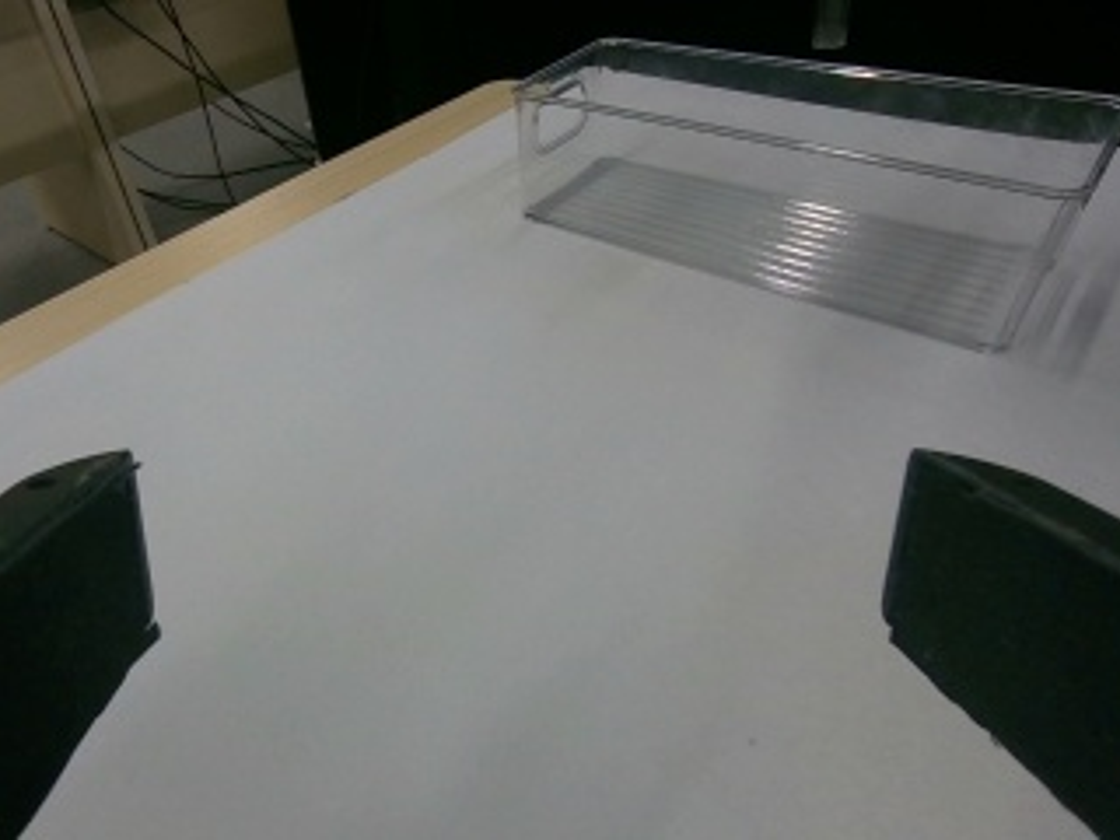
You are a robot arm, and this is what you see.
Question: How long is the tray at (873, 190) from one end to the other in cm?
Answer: around 25.7 centimeters

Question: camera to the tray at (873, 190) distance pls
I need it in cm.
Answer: around 32.2 centimeters

